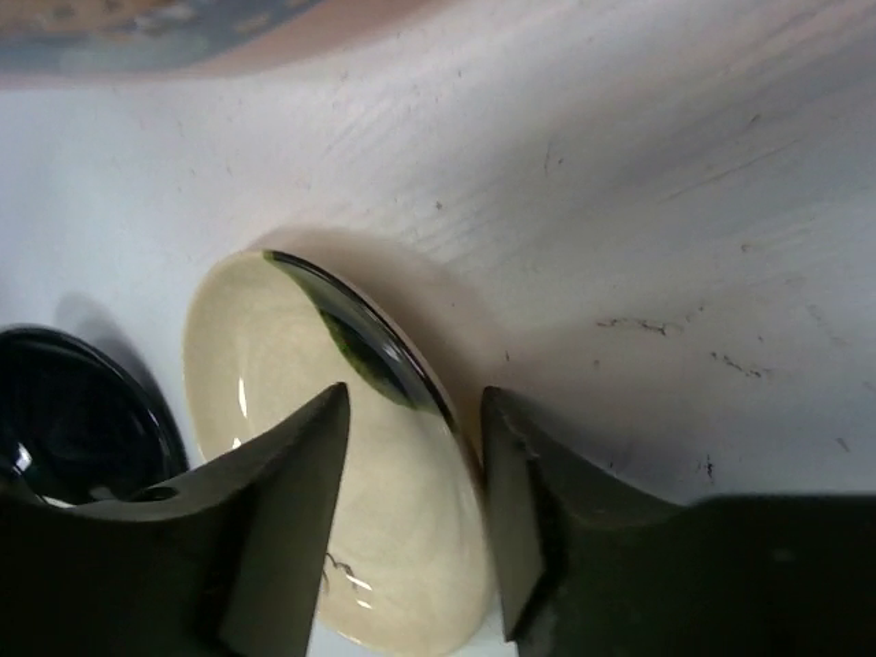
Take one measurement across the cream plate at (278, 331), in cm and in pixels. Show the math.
Real span ≈ 14.6 cm
Edge pixels: (213, 270), (471, 633)
Apparent span = √((471 - 213)² + (633 - 270)²) = 445 px
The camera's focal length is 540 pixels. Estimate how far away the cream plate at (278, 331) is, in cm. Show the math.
Depth = focal length · real span / apparent span = 540 · 14.6 / 445 = 17.7 cm
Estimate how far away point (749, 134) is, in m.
0.09
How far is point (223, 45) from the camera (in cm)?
16.3
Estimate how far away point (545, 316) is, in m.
0.12
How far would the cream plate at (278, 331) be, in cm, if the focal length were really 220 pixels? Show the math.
Depth = focal length · real span / apparent span = 220 · 14.6 / 445 = 7.2 cm
